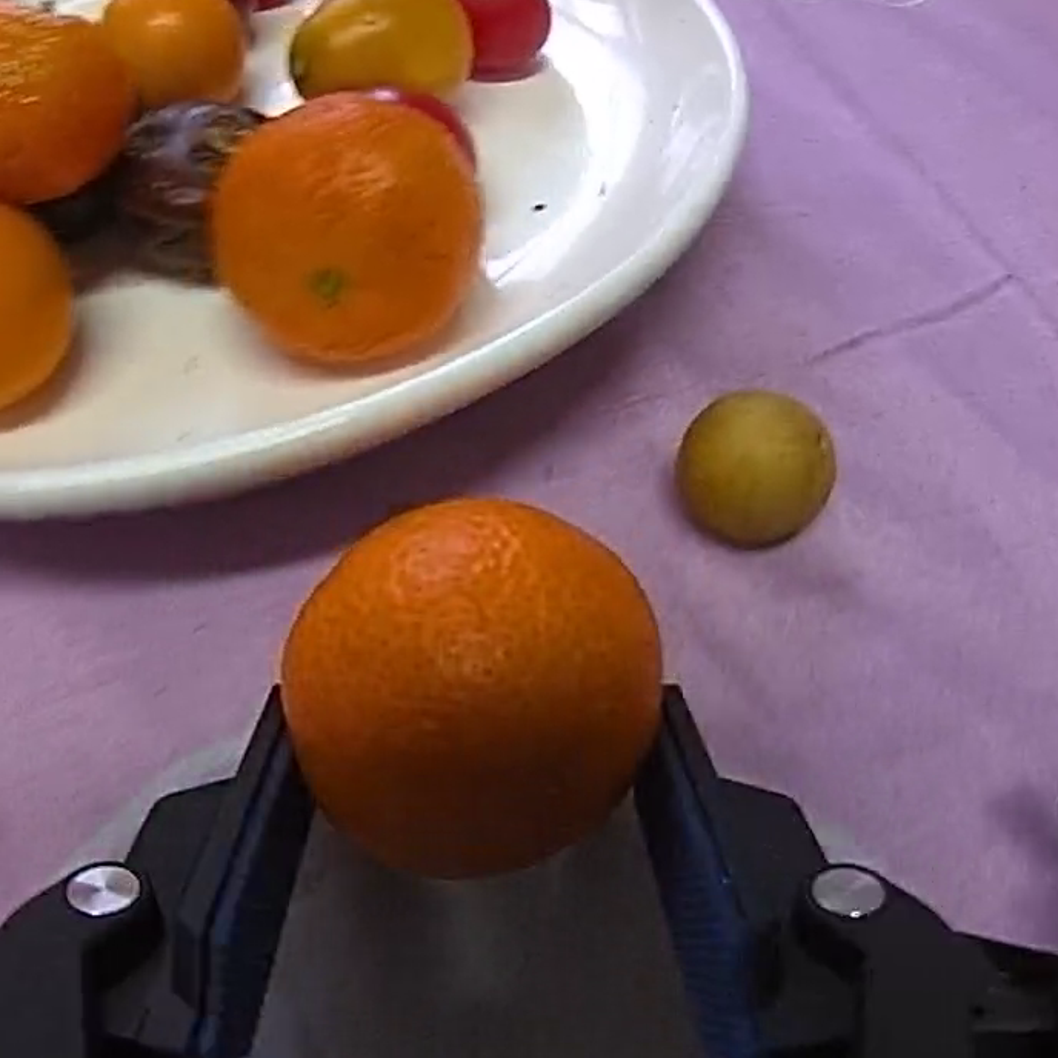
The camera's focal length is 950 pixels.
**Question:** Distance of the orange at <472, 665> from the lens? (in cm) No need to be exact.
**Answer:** 9 centimeters from the camera.

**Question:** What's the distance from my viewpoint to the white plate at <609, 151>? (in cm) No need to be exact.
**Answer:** Somewhere near 20 centimeters.

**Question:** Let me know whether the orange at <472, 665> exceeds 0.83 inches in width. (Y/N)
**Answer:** Y

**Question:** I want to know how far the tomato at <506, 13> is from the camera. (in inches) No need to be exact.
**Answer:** It's about 8 inches away.

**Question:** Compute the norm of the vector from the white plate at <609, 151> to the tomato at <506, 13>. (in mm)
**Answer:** I get 46 millimeters.

